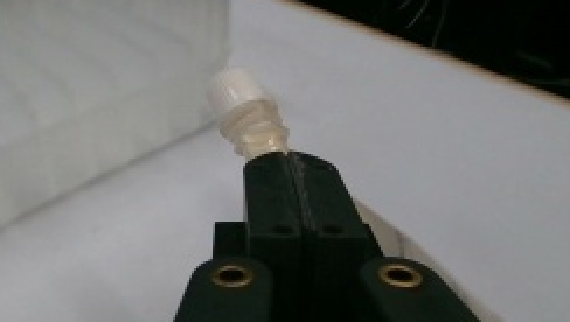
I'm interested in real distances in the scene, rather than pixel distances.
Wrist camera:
point-to-point distance the spot at pixel column 31, row 26–the spot at pixel column 351, row 10:
1.35m.
the spot at pixel column 351, row 10 or the spot at pixel column 286, row 120 farther away:
The spot at pixel column 351, row 10.
farther from camera (the spot at pixel column 452, row 173 vs the spot at pixel column 115, row 290):
The spot at pixel column 452, row 173.
